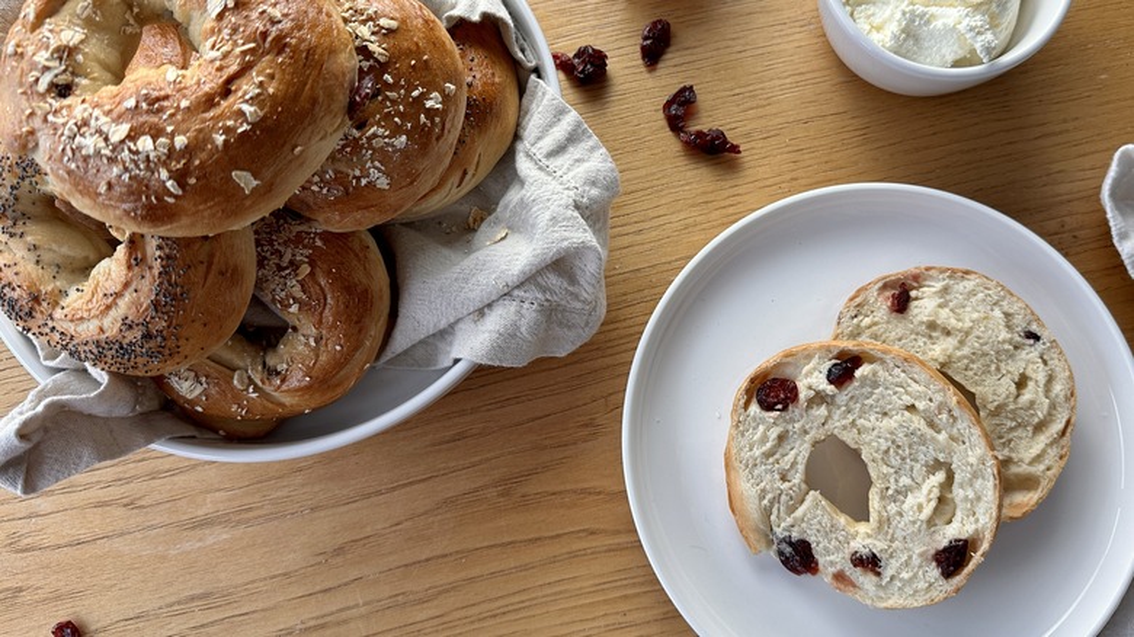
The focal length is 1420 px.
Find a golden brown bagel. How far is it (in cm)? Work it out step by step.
Location: (307, 341)
Opposite edges: (214, 428), (368, 233)
Size in pixels = sqrt((368 - 214)^2 + (428 - 233)^2) = 248 px
Actual size: about 9.0 cm
Depth = focal length * actual size / size in pixels = 1420 * 9.0 / 248 = 51.5 cm
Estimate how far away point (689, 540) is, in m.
0.570
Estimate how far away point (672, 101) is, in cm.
58.2
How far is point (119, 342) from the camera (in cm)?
48.9
